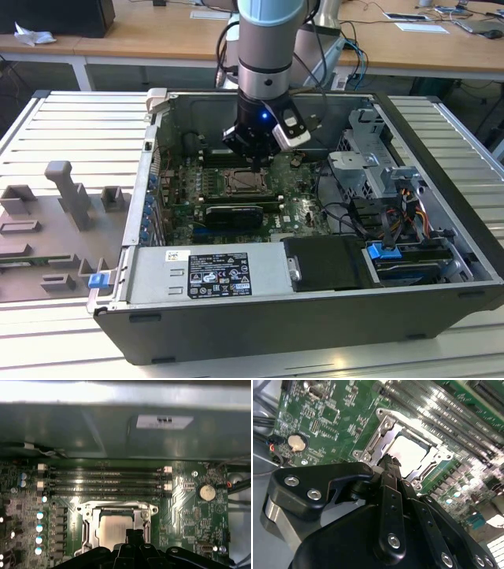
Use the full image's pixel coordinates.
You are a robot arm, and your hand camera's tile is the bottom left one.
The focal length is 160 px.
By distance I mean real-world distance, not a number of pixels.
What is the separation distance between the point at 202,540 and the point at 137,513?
9.0 centimetres

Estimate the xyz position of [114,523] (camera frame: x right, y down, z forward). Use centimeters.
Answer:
(-1.2, 5.6, 18.5)

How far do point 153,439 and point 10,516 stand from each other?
7.56 inches

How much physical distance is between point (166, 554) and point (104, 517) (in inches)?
3.69

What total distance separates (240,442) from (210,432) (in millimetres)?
42

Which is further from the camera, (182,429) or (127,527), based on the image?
(127,527)

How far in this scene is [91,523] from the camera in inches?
7.35

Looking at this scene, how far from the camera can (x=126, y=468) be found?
0.20 m

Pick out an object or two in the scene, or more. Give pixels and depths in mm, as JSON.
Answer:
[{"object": "cpu cover", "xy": [115, 507], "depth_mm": 191}, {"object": "round coin battery", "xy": [207, 492], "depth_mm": 193}, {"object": "green circuit board", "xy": [184, 498], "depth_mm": 197}]

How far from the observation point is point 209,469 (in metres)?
0.20

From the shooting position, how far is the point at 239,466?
0.22m

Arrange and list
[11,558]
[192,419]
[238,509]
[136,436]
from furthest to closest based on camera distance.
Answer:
[238,509] > [11,558] > [136,436] > [192,419]

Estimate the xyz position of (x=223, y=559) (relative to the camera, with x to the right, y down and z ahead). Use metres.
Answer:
(0.125, 0.104, 0.193)

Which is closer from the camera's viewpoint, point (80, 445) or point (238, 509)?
point (80, 445)

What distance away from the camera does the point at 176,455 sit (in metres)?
0.18

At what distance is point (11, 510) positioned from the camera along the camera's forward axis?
190 mm

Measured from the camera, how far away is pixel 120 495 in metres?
0.19

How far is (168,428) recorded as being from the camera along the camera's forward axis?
9.9 centimetres
